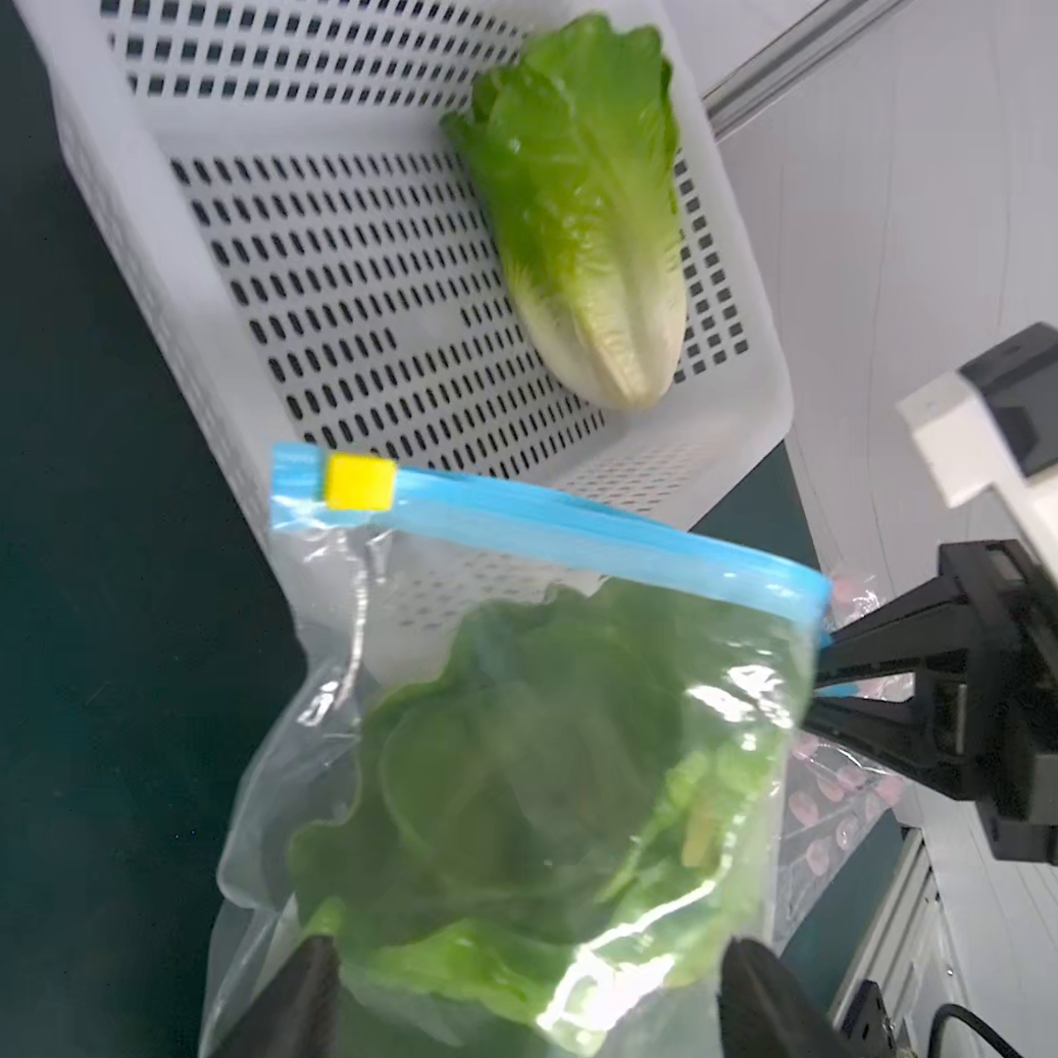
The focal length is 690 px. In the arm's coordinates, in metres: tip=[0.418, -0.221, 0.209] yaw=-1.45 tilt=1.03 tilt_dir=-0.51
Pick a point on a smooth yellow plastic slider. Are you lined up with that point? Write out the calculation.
Smooth yellow plastic slider: pixel (356, 473)
Where the gripper would land if it went straight down: (128, 884)
Offset right in the picture ≈ -0.016 m (measured parallel to the ground, though from here the point appears right of the landing spot)
Offset up in the picture ≈ 0.077 m
Picture right, in the arm's axes = (cos(yaw), sin(yaw)) = (cos(-1.45), sin(-1.45)) = (0.121, -0.993)
Picture up, in the arm's axes = (-sin(yaw), cos(yaw)) = (0.993, 0.121)
Move = offset right · picture right + offset up · picture up = -0.016 · (0.121, -0.993) + 0.077 · (0.993, 0.121) = (0.075, 0.025) m
Goal = tip + move = (0.418, -0.221) + (0.075, 0.025) = (0.493, -0.196) m
Distance to move = √(0.075² + 0.025²) = 0.079 m
Lined up (within 0.02 m)? 0.079 ≥ 0.02, so no
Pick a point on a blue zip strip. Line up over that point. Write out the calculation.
Blue zip strip: pixel (452, 503)
Where the gripper would land if it went straight down: (128, 884)
Offset right in the picture ≈ 0.001 m
Offset up in the picture ≈ 0.074 m
Picture right, in the arm's axes = (cos(yaw), sin(yaw)) = (cos(-1.45), sin(-1.45)) = (0.121, -0.993)
Picture up, in the arm's axes = (-sin(yaw), cos(yaw)) = (0.993, 0.121)
Move = offset right · picture right + offset up · picture up = 0.001 · (0.121, -0.993) + 0.074 · (0.993, 0.121) = (0.074, 0.008) m
Goal = tip + move = (0.418, -0.221) + (0.074, 0.008) = (0.492, -0.213) m
Distance to move = √(0.074² + 0.008²) = 0.074 m
Lined up already (within 0.02 m)? 0.074 ≥ 0.02, so no
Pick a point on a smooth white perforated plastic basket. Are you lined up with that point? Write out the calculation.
Smooth white perforated plastic basket: pixel (261, 159)
Where the gripper would land if it went straight down: (128, 884)
Offset right in the picture ≈ 0.008 m
Offset up in the picture ≈ 0.278 m
Picture right, in the arm's axes = (cos(yaw), sin(yaw)) = (cos(-1.45), sin(-1.45)) = (0.121, -0.993)
Picture up, in the arm's axes = (-sin(yaw), cos(yaw)) = (0.993, 0.121)
Move = offset right · picture right + offset up · picture up = 0.008 · (0.121, -0.993) + 0.278 · (0.993, 0.121) = (0.277, 0.026) m
Goal = tip + move = (0.418, -0.221) + (0.277, 0.026) = (0.695, -0.195) m
Distance to move = √(0.277² + 0.026²) = 0.278 m
Lined up (within 0.02 m)? 0.278 ≥ 0.02, so no
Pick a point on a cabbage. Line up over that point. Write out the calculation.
Cabbage: pixel (567, 134)
Where the gripper would land if it went straight down: (128, 884)
Offset right in the picture ≈ 0.112 m
Offset up in the picture ≈ 0.304 m
Picture right, in the arm's axes = (cos(yaw), sin(yaw)) = (cos(-1.45), sin(-1.45)) = (0.121, -0.993)
Picture up, in the arm's axes = (-sin(yaw), cos(yaw)) = (0.993, 0.121)
Move = offset right · picture right + offset up · picture up = 0.112 · (0.121, -0.993) + 0.304 · (0.993, 0.121) = (0.315, -0.074) m
Goal = tip + move = (0.418, -0.221) + (0.315, -0.074) = (0.733, -0.295) m
Distance to move = √(0.315² + (-0.074)²) = 0.324 m
Lined up already (within 0.02 m)? 0.324 ≥ 0.02, so no
